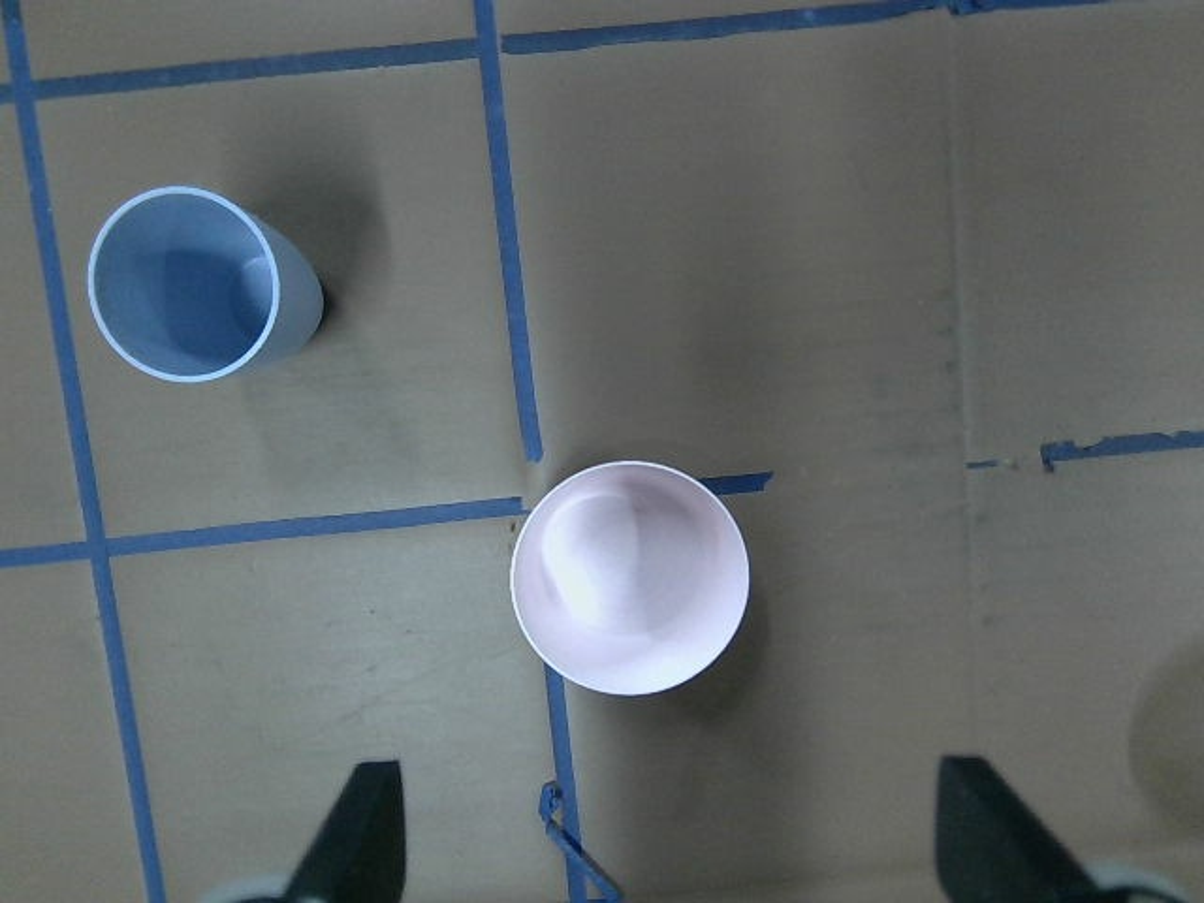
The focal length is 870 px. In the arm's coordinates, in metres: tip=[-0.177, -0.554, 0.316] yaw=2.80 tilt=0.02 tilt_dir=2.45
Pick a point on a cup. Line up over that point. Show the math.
Cup: pixel (202, 296)
Spot straight below the gripper: (619, 497)
Gap right in the picture ≈ -0.208 m
Gap up in the picture ≈ 0.108 m
Picture right, in the arm's axes = (cos(yaw), sin(yaw)) = (cos(2.80), sin(2.80)) = (-0.942, 0.335)
Picture up, in the arm's axes = (-sin(yaw), cos(yaw)) = (-0.335, -0.942)
Move = gap right × picture right + gap up × picture up = -0.208 × (-0.942, 0.335) + 0.108 × (-0.335, -0.942) = (0.160, -0.171) m
New position = tip + move = (-0.177, -0.554) + (0.160, -0.171) = (-0.017, -0.725) m
Distance to move = √(0.160² + (-0.171)²) = 0.234 m
Already lined up (within 0.02 m)? 0.234 ≥ 0.02, so no
